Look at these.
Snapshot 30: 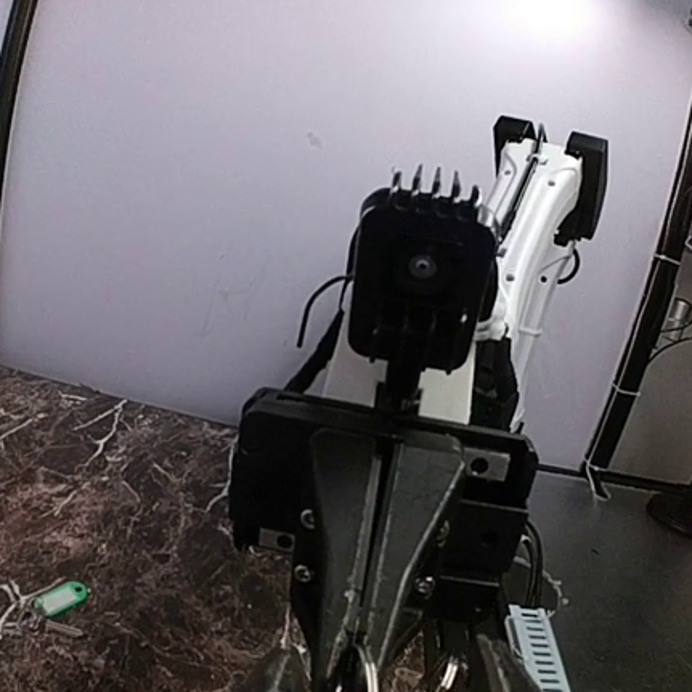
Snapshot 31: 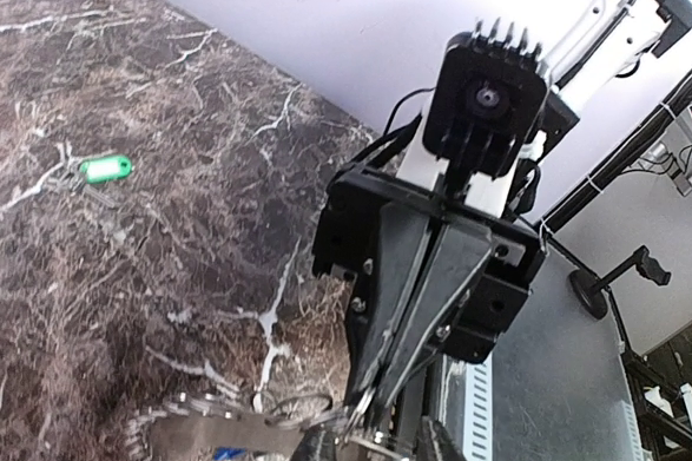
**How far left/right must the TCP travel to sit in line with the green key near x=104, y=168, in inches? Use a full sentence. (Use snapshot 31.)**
The left/right gap between the gripper fingers and the green key near x=104, y=168 measures 8.9 inches to the left.

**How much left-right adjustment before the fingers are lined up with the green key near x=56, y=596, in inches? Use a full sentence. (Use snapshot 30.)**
Centering the tool tip on the green key near x=56, y=596 calls for a sideways translation of 10.2 inches to the left.

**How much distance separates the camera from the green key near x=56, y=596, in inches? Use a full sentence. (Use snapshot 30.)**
Measured from the camera, the green key near x=56, y=596 is 14.4 inches away.

